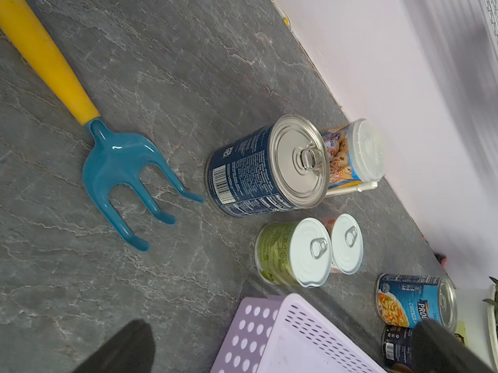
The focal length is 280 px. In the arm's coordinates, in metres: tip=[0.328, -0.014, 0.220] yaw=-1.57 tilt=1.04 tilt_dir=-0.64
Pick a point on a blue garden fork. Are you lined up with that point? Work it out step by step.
Blue garden fork: pixel (115, 169)
Going straight down, the gripper lands at: (99, 293)
Error right in the picture ≈ -0.005 m (measured in the arm's xy plane; from this camera angle, the point appears right of the landing spot)
Error up in the picture ≈ 0.097 m
Picture right, in the arm's axes = (cos(yaw), sin(yaw)) = (cos(-1.57), sin(-1.57)) = (0.001, -1.000)
Picture up, in the arm's axes = (-sin(yaw), cos(yaw)) = (1.000, 0.001)
Move = error right × picture right + error up × picture up = -0.005 × (0.001, -1.000) + 0.097 × (1.000, 0.001) = (0.097, 0.005) m
Target = tip + move = (0.328, -0.014) + (0.097, 0.005) = (0.425, -0.009) m
Distance to move = √(0.097² + 0.005²) = 0.097 m
Lined up (within 0.02 m)? 0.097 ≥ 0.02, so no
